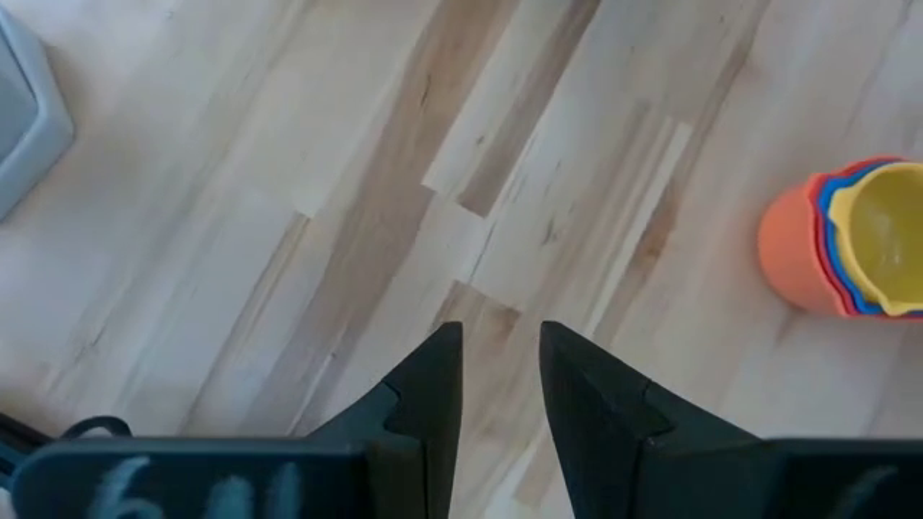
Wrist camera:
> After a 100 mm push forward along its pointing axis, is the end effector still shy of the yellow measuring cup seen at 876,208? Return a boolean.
true
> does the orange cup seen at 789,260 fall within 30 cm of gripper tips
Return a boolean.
true
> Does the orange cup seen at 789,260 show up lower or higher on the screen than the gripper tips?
The orange cup seen at 789,260 is higher in the shot.
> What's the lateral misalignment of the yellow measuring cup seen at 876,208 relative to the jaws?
8.5 in to the right to line up with the yellow measuring cup seen at 876,208.
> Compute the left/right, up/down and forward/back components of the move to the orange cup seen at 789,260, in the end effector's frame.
The TCP reaches the orange cup seen at 789,260 after a tool-frame translation of 6.7 in to the right, 1.2 in down and 5.7 in forward.
